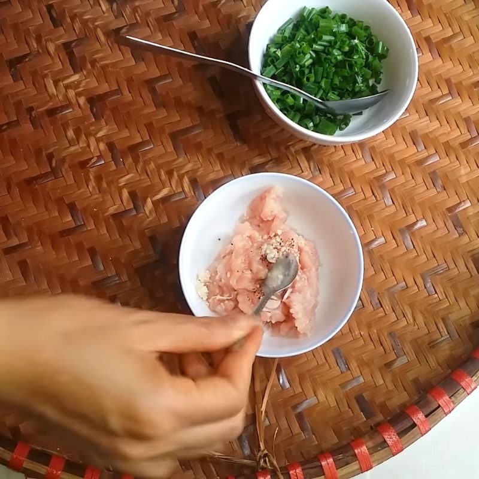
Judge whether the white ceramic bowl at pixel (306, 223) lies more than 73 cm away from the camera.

No.

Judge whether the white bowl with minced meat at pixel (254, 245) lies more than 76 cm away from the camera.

No.

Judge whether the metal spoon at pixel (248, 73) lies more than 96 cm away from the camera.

No.

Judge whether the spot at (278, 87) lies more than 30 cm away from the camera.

Yes.

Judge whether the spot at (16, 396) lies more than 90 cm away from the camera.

No.

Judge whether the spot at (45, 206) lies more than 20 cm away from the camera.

Yes.

